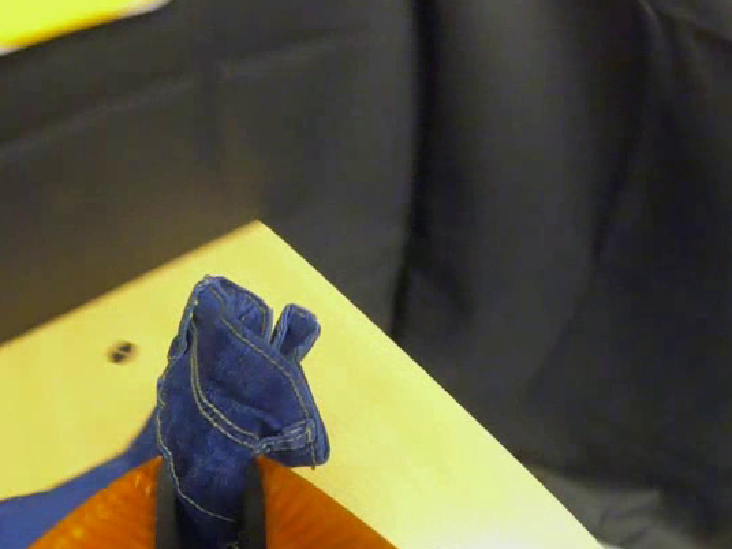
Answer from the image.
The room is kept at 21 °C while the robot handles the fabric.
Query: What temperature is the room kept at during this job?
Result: 21 °C
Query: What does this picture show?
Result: It shows an orange gripper pinching a piece of blue denim fabric over a pale yellow table, with dark material behind.
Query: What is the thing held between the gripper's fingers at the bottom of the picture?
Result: It is a bunched-up piece of blue denim with stitched seams.
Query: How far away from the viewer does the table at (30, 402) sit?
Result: 287 mm
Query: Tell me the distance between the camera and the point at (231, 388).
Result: 136 mm
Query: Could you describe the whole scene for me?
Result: An orange gripper is holding a bunched-up piece of blue denim with visible stitching above a pale yellow tabletop. The corner of the table points away from the camera, and dark, softly folded material fills the background.
